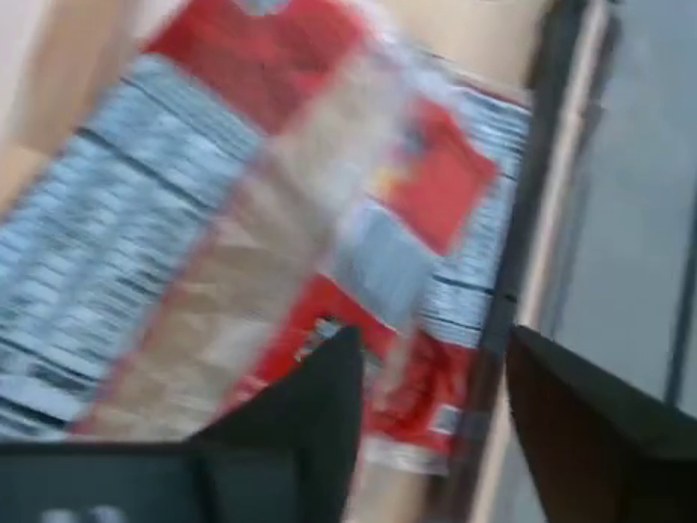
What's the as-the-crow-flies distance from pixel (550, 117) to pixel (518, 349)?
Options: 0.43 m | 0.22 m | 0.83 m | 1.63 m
0.22 m
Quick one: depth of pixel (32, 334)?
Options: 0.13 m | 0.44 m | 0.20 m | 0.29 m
0.20 m
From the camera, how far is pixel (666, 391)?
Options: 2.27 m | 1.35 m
1.35 m
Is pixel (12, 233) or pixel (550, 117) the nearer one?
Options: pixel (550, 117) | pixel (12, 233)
pixel (12, 233)
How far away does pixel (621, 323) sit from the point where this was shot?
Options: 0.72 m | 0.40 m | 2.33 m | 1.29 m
1.29 m
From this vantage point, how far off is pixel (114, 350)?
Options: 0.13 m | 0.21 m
0.21 m
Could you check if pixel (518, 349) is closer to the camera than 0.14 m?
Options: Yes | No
Yes
